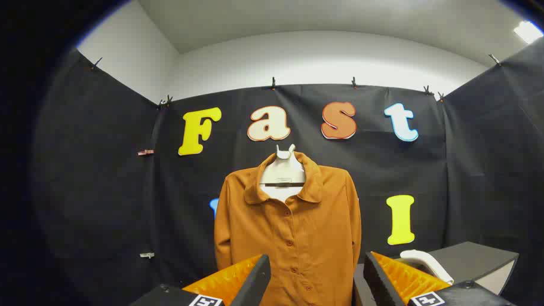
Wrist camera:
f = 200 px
Tell me the distance from the viewpoint to the orange-brown button-up shirt located at (x=295, y=244).
Answer:
The orange-brown button-up shirt located at (x=295, y=244) sits about 46.9cm away.
how far away is the orange-brown button-up shirt located at (x=295, y=244) from the garment steamer located at (x=426, y=263)
Answer:
It's about 40.3cm.
Distance of the spot at (x=435, y=292) from the lens?
Answer:
Roughly 4.2cm.
